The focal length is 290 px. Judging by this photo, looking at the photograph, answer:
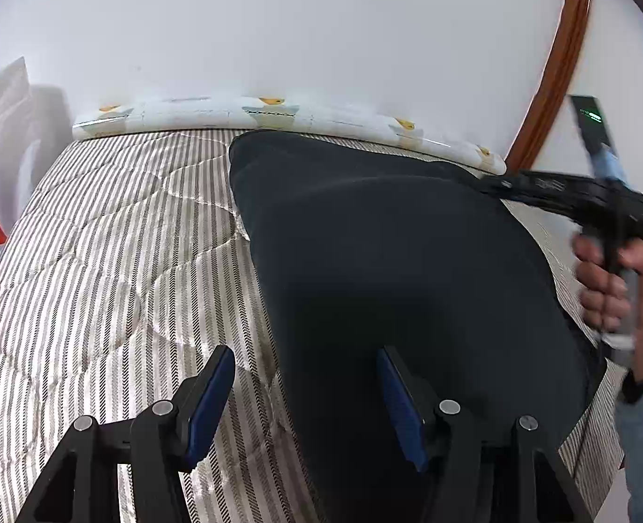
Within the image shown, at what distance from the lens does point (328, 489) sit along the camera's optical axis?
8.6 cm

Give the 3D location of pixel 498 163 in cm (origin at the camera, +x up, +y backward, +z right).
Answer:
(24.6, -58.1, 43.9)

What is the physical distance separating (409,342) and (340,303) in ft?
0.127

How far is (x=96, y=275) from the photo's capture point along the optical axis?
16.6 centimetres

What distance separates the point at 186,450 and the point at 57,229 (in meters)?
0.255

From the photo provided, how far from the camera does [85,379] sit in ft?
0.380

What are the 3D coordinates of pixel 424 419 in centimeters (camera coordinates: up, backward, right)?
(-4.4, -6.9, 3.0)

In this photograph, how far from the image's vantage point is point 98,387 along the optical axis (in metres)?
0.116

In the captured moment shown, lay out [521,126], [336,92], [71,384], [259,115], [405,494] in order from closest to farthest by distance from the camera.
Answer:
[405,494], [71,384], [259,115], [336,92], [521,126]

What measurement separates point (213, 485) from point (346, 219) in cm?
16.6

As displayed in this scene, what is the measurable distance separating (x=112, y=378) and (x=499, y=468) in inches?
7.42

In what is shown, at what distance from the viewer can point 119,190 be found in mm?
234

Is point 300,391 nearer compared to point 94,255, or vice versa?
point 300,391

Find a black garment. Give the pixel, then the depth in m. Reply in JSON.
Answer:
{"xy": [379, 257], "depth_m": 0.156}

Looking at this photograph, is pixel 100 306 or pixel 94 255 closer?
pixel 100 306

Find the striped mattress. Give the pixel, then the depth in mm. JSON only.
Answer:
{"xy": [98, 257], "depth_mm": 177}

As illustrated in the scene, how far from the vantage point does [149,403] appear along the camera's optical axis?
12.3cm

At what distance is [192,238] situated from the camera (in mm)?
215

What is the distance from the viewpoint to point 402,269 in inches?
6.05
